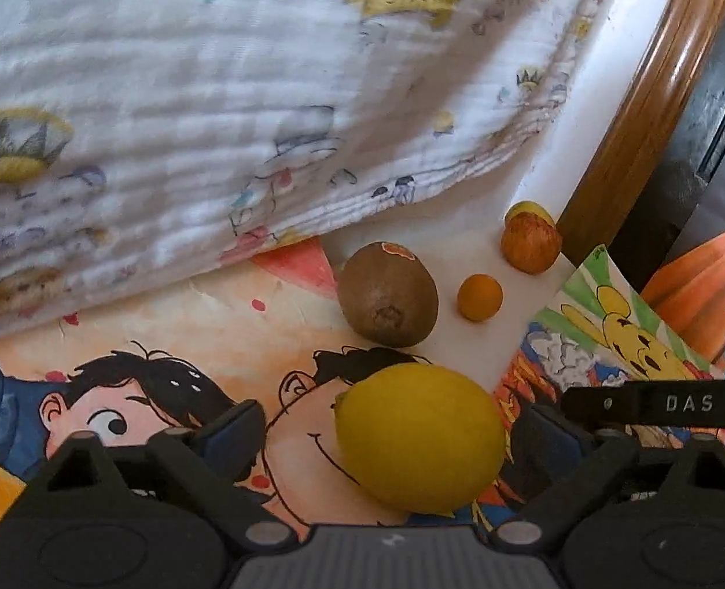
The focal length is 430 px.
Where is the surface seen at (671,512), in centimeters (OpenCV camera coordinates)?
(5.1, 3.7, 5.1)

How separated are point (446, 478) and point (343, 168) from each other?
5.44 inches

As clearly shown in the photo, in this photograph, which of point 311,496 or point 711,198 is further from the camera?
point 711,198

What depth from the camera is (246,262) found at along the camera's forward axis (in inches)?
8.46

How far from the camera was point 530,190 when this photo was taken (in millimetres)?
513

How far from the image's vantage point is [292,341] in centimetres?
20.5

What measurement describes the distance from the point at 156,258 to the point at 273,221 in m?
0.06

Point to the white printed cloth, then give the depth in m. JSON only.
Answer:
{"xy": [216, 76], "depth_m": 0.103}

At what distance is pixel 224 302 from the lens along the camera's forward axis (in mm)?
197

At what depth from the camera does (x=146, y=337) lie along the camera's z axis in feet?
0.53

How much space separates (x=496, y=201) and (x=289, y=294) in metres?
0.33

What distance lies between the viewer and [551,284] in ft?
1.39

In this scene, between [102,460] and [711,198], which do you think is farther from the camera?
[711,198]

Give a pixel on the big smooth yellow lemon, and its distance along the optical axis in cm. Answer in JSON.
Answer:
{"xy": [419, 437], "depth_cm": 13.0}

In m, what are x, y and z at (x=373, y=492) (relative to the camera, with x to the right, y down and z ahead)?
(0.003, 0.069, 0.140)

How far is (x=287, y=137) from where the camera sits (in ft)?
0.46

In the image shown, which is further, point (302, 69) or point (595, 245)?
point (595, 245)

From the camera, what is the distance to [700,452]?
0.07m

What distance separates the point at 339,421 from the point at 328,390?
0.148 ft
